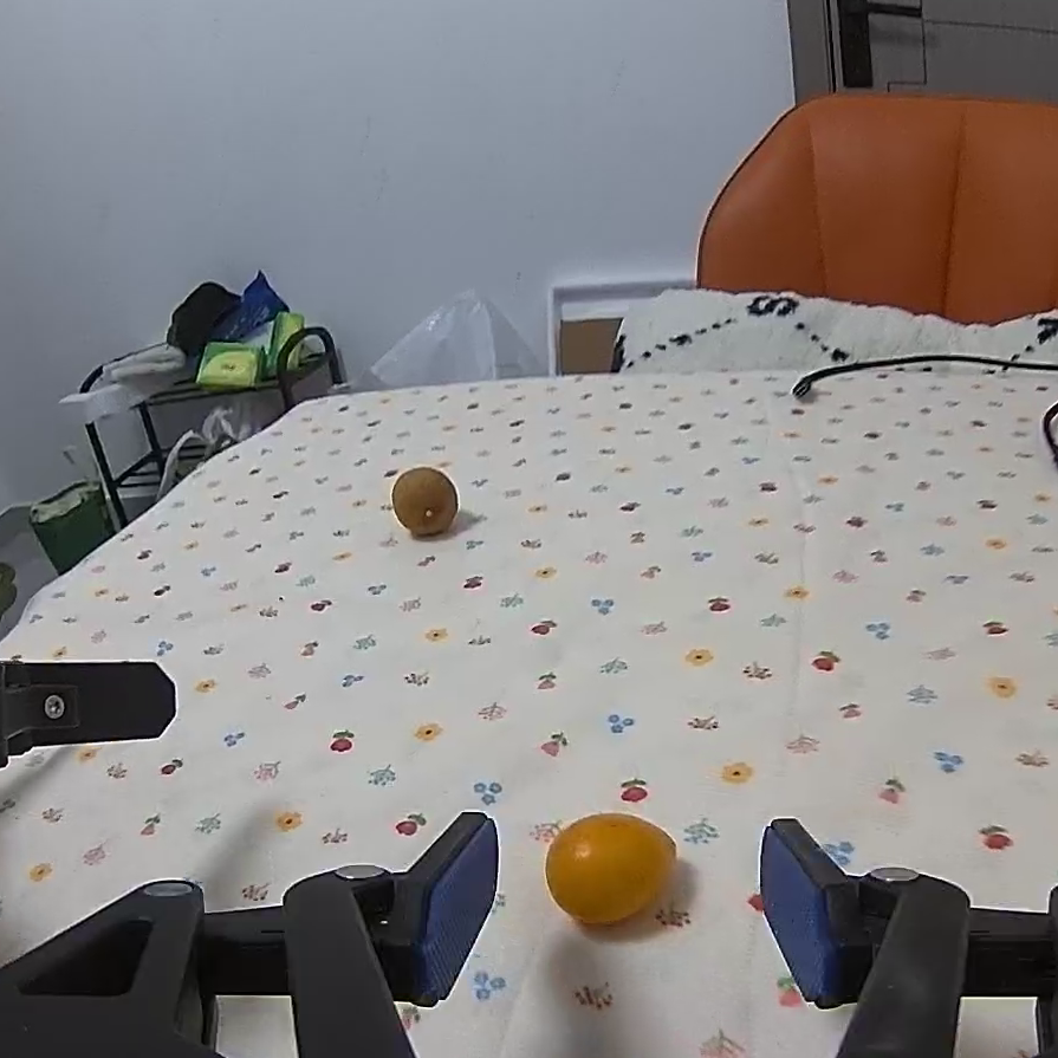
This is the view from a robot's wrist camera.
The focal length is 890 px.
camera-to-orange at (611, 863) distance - 18 cm
